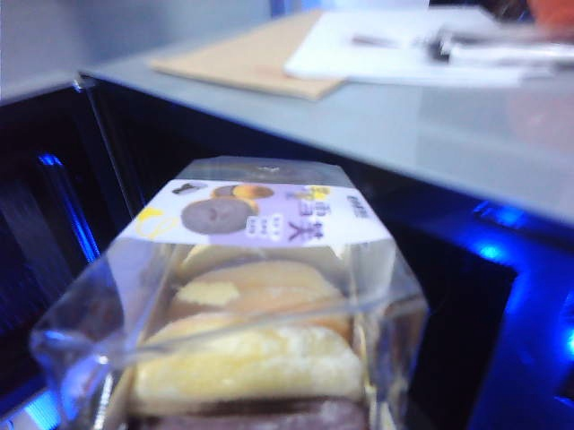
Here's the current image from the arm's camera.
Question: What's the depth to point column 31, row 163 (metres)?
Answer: about 0.285 m

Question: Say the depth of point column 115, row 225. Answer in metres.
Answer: about 0.343 m

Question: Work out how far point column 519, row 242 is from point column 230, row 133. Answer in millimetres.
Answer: about 141 mm

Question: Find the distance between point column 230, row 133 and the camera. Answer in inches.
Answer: about 8.3 in

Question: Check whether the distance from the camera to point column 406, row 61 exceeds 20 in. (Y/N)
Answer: N

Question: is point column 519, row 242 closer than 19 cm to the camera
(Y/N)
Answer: Y

